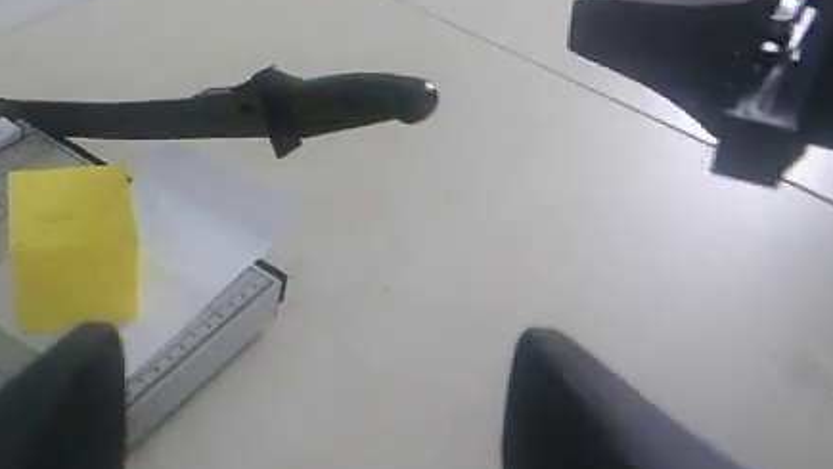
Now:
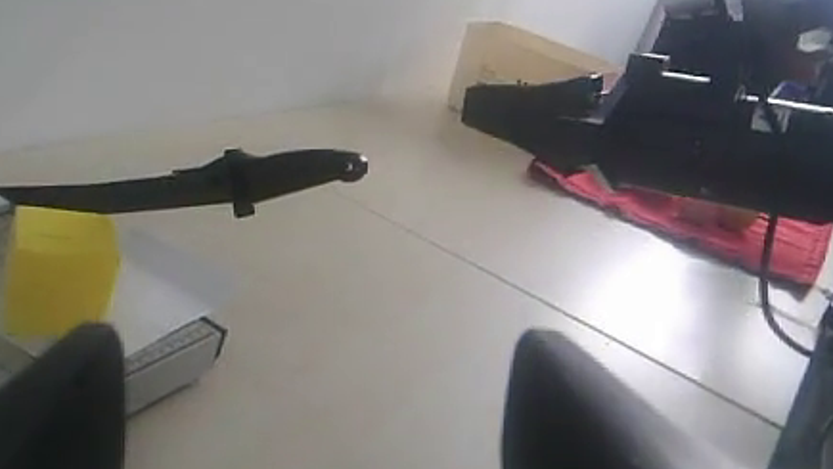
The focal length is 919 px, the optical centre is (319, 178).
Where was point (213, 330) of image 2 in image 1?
[272, 277]
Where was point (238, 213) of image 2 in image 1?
[278, 151]
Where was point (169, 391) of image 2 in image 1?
[229, 358]
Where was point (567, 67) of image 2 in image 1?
out of view
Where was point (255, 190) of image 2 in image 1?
[298, 119]
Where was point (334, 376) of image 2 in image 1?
[426, 296]
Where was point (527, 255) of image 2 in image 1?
hidden
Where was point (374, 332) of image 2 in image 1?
[473, 219]
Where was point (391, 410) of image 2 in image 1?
[498, 336]
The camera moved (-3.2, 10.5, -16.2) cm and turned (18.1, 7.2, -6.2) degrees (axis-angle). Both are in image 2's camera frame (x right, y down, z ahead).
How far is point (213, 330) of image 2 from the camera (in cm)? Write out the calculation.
In image 1: (272, 277)
Lens distortion: small
Without the rotation = (272, 277) rotated by (-18.1, -7.2, 6.2) degrees = (116, 583)
Disparity in y = 583 − 330 = 253 px
Pixels from centre = 583 − 178 = 405 px
Depth = (focal length × move down − pixels from centre × move ahead) ÷ disparity = (919 × 10.5 − 405 × (-16.2)) ÷ 253 = (9649.5 − (-6561)) ÷ 253 = 16210.5 ÷ 253 = 64.1 cm
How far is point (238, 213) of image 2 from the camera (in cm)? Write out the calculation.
In image 1: (278, 151)
Lens distortion: small
Without the rotation = (278, 151) rotated by (-18.1, -7.2, 6.2) degrees = (143, 439)
Disparity in y = 439 − 213 = 226 px
Pixels from centre = 439 − 178 = 261 px
Depth = (focal length × move down − pixels from centre × move ahead) ÷ disparity = (919 × 10.5 − 261 × (-16.2)) ÷ 226 = (9649.5 − (-4228.2)) ÷ 226 = 13877.7 ÷ 226 = 61.4 cm
